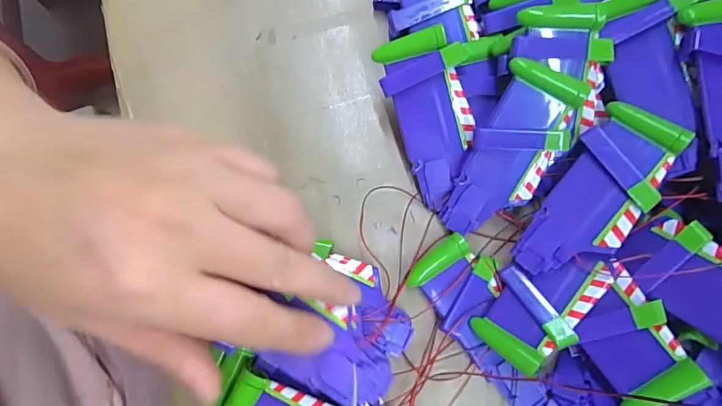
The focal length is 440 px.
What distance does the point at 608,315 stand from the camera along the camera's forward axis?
0.206 m

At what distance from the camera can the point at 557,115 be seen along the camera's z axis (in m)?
0.213

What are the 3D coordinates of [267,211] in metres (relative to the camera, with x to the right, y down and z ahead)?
(-0.033, 0.003, 0.158)

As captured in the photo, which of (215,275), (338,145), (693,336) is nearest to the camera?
(215,275)

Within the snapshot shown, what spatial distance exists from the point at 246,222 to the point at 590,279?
16.1 cm

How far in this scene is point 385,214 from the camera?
0.247 metres

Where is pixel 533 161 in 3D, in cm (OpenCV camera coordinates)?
(8.6, -2.1, 22.1)

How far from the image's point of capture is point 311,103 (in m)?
0.262

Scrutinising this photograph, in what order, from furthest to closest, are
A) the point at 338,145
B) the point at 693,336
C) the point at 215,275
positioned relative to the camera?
1. the point at 338,145
2. the point at 693,336
3. the point at 215,275

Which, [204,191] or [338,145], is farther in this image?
[338,145]

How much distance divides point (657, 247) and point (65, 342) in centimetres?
33.8

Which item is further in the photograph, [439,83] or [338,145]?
[338,145]

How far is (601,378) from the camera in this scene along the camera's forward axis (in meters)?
0.215

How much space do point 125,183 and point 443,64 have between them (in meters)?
0.156

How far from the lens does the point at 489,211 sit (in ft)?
0.762

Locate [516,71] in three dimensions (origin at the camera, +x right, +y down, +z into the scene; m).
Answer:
(0.073, -0.062, 0.209)

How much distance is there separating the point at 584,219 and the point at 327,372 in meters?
0.140

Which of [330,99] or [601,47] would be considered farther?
[330,99]

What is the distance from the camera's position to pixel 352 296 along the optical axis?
0.625ft

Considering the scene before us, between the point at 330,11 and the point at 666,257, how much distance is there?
0.225 meters

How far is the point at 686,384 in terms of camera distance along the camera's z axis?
0.605ft

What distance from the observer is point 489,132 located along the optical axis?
21.6cm

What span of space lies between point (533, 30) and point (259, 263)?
162mm
